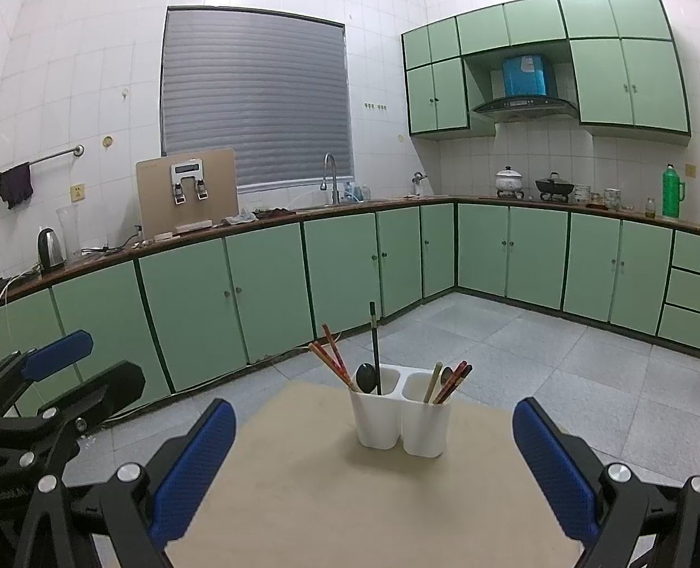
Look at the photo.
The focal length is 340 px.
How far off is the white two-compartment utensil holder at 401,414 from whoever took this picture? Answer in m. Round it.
Roughly 0.5 metres from the viewpoint.
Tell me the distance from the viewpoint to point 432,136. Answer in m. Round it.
Roughly 2.8 metres.
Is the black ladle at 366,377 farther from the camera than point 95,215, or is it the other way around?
Point 95,215 is deeper.
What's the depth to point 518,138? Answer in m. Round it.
I'd say 2.4 metres.
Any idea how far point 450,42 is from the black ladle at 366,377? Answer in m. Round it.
My estimate is 2.8 metres.
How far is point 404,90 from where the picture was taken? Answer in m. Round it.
About 2.7 metres from the camera.
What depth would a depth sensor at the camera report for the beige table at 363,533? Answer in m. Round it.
Around 0.3 metres.
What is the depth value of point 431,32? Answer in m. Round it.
2.3 metres, roughly.
